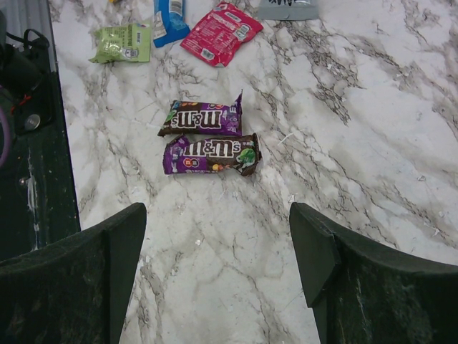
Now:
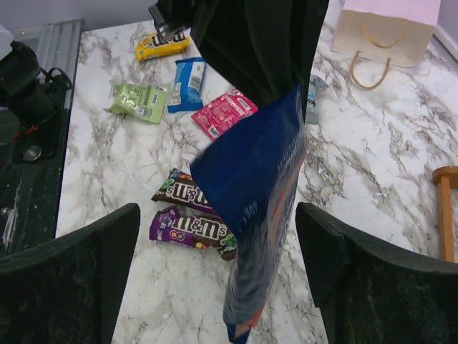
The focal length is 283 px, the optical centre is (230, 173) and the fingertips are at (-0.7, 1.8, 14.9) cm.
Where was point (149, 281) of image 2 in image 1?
[174, 214]
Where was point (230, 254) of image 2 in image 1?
[249, 169]
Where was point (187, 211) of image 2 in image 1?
[197, 138]
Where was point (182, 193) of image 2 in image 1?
[187, 120]
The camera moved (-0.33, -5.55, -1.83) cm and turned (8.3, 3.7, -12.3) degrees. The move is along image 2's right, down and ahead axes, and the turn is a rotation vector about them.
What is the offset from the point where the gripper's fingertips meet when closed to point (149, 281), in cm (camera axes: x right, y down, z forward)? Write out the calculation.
Match in image 1: (174, 214)
Lens distortion: small
Without the rotation = (174, 214) rotated by (-8.3, -3.7, 12.3) degrees = (141, 242)
Parallax in y = 242 - 281 = -39 px
Pixels from centre = 242 - 173 = 69 px
Depth = (focal length · move down - pixels from centre · move ahead) / parallax = (283 · (-5.55) - 69 · (-1.83)) / (-39) = (-1570.65 - (-126.27)) / (-39) = -1444.38 / (-39) = 37.0 cm
Right of the camera ≈ -10.7 cm
Down from the camera ≈ 14.2 cm
From the fingertips = (right, down, depth) - fingertips = (-10.7, 14.2, 37.0) - (-0.7, 1.8, 14.9) = (-10.0, 12.4, 22.1) cm
If I closed now, would that point be between the fingertips? no
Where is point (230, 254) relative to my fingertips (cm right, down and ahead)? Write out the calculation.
Match in image 1: (249, 169)
Lens distortion: small
Without the rotation = (249, 169) rotated by (-8.3, -3.7, 12.3) degrees = (227, 212)
Parallax in y = 212 - 254 = -42 px
Pixels from centre = 212 - 173 = 39 px
Depth = (focal length · move down - pixels from centre · move ahead) / parallax = (283 · (-5.55) - 39 · (-1.83)) / (-42) = (-1570.65 - (-71.37)) / (-42) = -1499.28 / (-42) = 35.7 cm
Right of the camera = (x - centre x) · depth / focal length = (230 - 230) · 35.7 / 283 = 0.0 cm
Down from the camera = (y - centre y) · depth / focal length = (254 - 173) · 35.7 / 283 = 10.2 cm
From the fingertips = (right, down, depth) - fingertips = (0.0, 10.2, 35.7) - (-0.7, 1.8, 14.9) = (0.7, 8.4, 20.8) cm
If I closed now, would that point be between the fingertips? no
